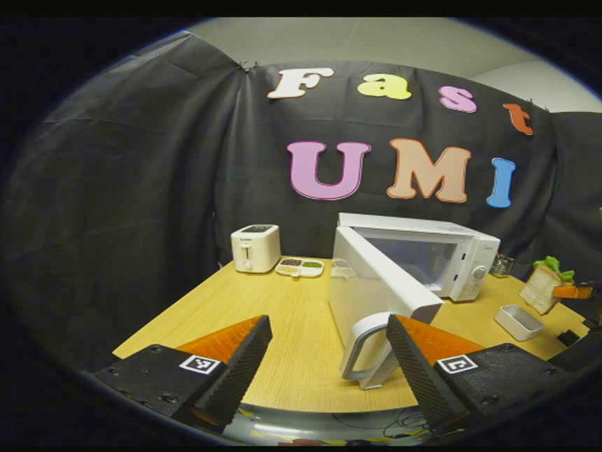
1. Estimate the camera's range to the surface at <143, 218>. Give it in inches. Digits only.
21
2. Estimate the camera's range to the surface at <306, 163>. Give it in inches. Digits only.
32
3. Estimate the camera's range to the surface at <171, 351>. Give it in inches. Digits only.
3
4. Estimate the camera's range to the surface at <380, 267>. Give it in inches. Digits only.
9
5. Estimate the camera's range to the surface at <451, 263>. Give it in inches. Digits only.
18
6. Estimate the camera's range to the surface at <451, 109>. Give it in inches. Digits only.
26
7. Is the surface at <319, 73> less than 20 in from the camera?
No
